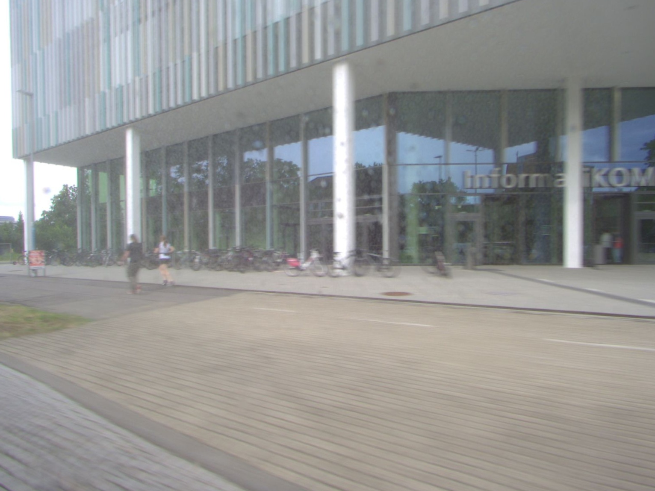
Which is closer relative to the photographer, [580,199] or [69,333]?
[69,333]

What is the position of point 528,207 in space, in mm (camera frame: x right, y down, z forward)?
(9218, -1651, 19875)

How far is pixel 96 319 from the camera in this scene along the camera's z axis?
816 cm

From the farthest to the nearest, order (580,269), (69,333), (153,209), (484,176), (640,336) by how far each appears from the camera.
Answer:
1. (153,209)
2. (484,176)
3. (580,269)
4. (69,333)
5. (640,336)

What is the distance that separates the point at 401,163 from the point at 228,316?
13718mm

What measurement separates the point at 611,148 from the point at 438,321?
1785 cm

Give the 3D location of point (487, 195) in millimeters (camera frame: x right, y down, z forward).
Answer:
(7376, -2240, 19912)

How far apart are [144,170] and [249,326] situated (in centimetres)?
2671

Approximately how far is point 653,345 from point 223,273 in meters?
15.5

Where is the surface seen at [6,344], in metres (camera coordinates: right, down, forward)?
(-5.04, 1.50, 6.31)

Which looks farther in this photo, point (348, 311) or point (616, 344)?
point (348, 311)

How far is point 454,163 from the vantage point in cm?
1982

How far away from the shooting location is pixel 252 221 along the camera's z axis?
66.2 m

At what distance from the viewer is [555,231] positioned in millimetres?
19874

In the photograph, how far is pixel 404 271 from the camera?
17.0m

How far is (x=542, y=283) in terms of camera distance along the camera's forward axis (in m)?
12.7

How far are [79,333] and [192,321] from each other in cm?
190

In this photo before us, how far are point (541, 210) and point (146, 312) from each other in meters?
19.0

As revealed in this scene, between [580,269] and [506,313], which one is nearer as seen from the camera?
[506,313]

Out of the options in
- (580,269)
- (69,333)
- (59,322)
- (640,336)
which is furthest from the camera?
(580,269)

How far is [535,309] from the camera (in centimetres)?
841

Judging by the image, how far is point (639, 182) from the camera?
2010 centimetres

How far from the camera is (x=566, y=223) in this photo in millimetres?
18502
